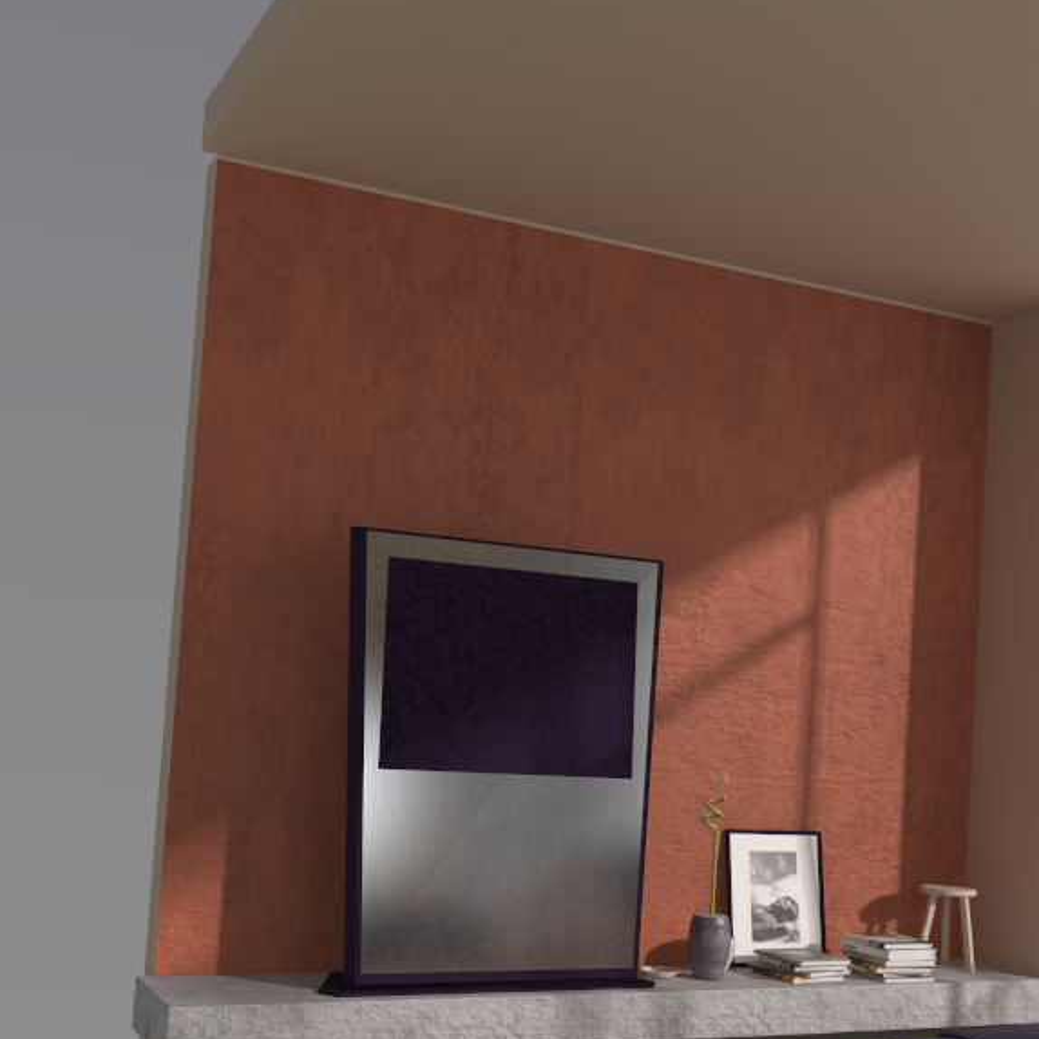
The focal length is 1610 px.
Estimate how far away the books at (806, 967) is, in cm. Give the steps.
Endpoints: (751, 960), (846, 974)
Actual size ≈ 37.9 cm
Size in pixels = √((846 - 751)² + (974 - 960)²) = 96 px
Depth = focal length × actual size / size in pixels = 1610 × 37.9 / 96 = 635.6 cm
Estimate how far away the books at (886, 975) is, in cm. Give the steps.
Endpoints: (850, 973), (933, 976)
Actual size ≈ 33.9 cm
Size in pixels = √((933 - 850)² + (976 - 973)²) = 83 px
Depth = focal length × actual size / size in pixels = 1610 × 33.9 / 83 = 657.6 cm
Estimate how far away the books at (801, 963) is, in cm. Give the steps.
Endpoints: (753, 962), (848, 967)
Actual size ≈ 37.7 cm
Size in pixels = √((848 - 753)² + (967 - 962)²) = 95 px
Depth = focal length × actual size / size in pixels = 1610 × 37.7 / 95 = 638.9 cm
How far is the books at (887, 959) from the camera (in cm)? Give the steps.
Endpoints: (849, 958), (936, 956)
Actual size ≈ 35.7 cm
Size in pixels = √((936 - 849)² + (958 - 956)²) = 87 px
Depth = focal length × actual size / size in pixels = 1610 × 35.7 / 87 = 660.7 cm
